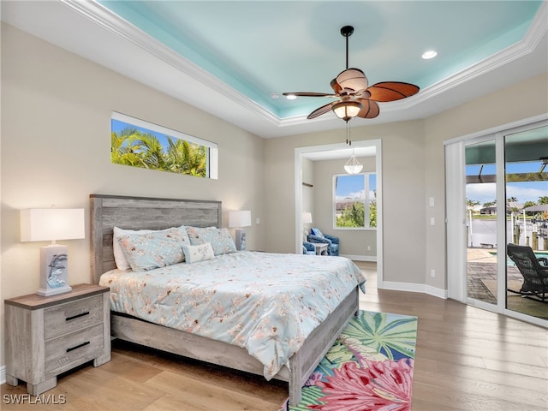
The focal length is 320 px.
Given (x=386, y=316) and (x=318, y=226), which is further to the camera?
(x=318, y=226)

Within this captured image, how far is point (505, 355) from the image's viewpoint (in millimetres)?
2711

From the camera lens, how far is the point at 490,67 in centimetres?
320

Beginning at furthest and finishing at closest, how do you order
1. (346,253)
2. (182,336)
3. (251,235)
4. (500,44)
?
(346,253) > (251,235) > (500,44) > (182,336)

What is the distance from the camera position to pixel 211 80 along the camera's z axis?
11.7ft

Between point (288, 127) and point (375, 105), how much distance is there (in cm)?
230

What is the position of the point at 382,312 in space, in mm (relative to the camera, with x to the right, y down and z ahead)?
(1324, 1313, 3879)

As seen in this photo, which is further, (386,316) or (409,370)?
(386,316)

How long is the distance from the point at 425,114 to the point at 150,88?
3.80 m

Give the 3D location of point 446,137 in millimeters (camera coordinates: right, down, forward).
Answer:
(2454, -968, 4516)

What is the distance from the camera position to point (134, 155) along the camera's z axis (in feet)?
12.0

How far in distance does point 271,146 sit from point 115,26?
377 cm

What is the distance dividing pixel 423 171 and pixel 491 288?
186 cm

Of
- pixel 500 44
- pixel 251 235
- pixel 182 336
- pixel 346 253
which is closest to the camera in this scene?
pixel 182 336

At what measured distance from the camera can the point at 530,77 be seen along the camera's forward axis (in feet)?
11.1

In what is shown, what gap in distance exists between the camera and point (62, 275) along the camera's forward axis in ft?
8.11

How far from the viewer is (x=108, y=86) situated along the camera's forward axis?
10.4 feet

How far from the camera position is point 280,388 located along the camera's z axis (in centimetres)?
225

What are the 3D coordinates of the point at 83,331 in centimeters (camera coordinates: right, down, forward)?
(-147, 98, 245)

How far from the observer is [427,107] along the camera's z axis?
4398 mm

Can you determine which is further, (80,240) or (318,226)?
(318,226)

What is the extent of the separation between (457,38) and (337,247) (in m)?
5.81

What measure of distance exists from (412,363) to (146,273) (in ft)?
7.79
